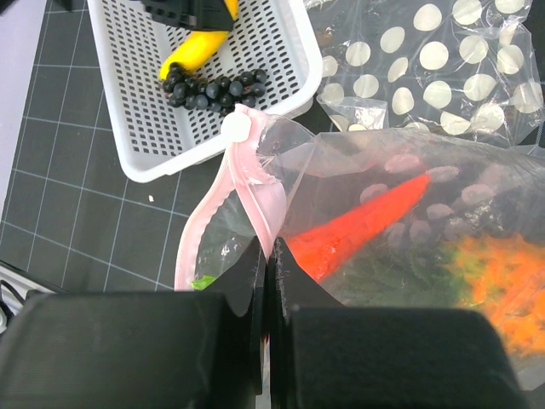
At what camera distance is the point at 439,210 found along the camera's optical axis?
0.295 m

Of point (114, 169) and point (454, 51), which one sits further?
point (114, 169)

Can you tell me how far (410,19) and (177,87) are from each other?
0.291m

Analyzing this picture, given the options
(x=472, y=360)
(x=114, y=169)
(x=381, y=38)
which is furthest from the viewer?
(x=114, y=169)

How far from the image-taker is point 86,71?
0.600 meters

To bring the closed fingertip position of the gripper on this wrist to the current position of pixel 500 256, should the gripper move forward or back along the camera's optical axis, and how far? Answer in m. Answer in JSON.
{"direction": "forward", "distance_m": 0.126}

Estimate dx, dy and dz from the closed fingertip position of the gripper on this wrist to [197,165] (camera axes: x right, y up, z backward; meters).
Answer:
(-0.108, 0.073, -0.333)

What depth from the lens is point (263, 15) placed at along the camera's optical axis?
0.454m

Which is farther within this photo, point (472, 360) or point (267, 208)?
point (267, 208)

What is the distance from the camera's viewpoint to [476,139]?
33.3 centimetres

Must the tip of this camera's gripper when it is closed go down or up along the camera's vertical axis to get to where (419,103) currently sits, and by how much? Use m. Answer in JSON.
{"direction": "up", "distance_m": 0.126}

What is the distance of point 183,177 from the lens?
1.610 feet

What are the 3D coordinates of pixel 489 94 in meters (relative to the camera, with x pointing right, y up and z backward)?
(0.217, 0.111, -0.333)

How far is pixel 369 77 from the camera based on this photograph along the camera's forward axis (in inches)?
15.31

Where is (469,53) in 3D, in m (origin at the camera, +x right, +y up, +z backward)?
(0.203, 0.157, -0.343)

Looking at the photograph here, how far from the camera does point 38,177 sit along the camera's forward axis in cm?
63.0

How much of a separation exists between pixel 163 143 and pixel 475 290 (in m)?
0.392

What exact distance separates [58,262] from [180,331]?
0.676 m

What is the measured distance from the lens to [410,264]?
28.8 cm

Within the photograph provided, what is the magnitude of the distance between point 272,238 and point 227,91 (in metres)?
0.345

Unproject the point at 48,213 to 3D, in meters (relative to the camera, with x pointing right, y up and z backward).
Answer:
(-0.415, -0.017, -0.609)

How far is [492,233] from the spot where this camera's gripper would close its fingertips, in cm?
23.7

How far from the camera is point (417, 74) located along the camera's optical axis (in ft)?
1.185

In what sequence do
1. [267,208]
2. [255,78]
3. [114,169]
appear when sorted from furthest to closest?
[114,169] → [255,78] → [267,208]

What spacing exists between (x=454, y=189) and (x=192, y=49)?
373 mm

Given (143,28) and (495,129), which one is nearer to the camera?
(495,129)

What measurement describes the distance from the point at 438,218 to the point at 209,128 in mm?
318
